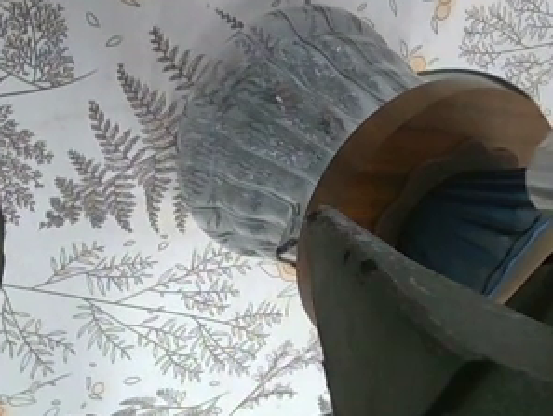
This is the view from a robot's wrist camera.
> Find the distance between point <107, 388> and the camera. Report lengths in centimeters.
33.2 cm.
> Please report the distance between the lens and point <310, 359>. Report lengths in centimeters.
40.2 cm.
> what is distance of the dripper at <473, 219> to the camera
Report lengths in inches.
8.4 in.
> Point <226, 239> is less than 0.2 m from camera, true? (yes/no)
No.
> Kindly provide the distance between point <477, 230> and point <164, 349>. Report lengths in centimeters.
18.1 cm.
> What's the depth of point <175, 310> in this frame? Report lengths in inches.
13.2 in.
